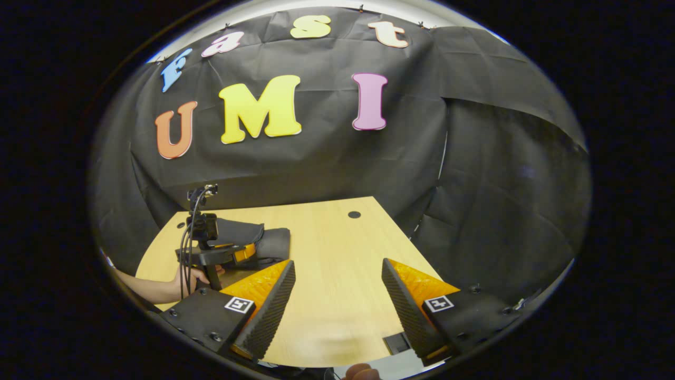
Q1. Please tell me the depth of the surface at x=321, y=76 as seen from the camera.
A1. 540 mm.

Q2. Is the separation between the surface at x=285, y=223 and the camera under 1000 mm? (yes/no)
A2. Yes.

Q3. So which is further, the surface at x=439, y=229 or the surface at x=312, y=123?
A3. The more distant is the surface at x=439, y=229.

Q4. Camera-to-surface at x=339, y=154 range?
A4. I'd estimate 714 mm.

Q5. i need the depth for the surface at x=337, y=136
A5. I'd say 670 mm.

